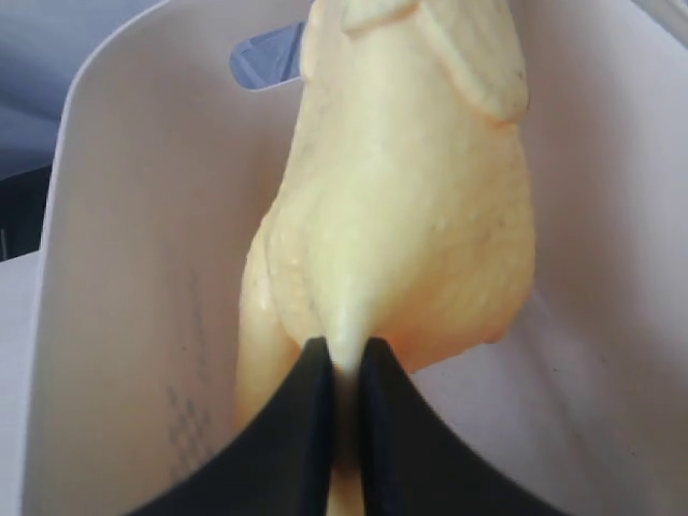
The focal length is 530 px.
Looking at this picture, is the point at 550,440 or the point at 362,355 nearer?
the point at 362,355

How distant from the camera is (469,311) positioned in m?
0.12

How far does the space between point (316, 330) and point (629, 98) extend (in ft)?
0.44

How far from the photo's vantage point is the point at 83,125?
0.17 metres

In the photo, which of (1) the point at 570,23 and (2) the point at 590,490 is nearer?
(1) the point at 570,23

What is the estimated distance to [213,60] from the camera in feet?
0.73

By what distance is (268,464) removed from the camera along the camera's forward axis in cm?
6.9

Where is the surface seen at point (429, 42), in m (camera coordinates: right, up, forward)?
(0.019, 0.042, 0.117)

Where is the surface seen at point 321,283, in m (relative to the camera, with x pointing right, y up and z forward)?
(-0.004, -0.010, 0.111)

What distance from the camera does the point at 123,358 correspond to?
148mm

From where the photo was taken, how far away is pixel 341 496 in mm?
106

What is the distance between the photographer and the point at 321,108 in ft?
0.42

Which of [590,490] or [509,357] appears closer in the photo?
[590,490]

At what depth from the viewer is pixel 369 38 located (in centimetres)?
11.9

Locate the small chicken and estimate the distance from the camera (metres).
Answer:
[409,215], 0.112 metres

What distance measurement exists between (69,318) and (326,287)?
7.1 centimetres

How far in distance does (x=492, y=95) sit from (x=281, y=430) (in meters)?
0.08

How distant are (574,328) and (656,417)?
0.160 ft
